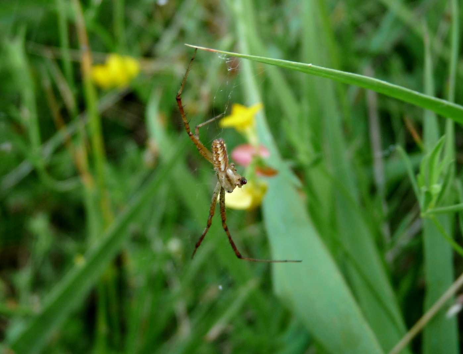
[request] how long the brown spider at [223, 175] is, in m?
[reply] 0.04 m
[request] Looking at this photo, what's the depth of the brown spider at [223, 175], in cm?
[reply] 12 cm
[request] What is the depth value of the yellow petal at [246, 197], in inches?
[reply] 5 in
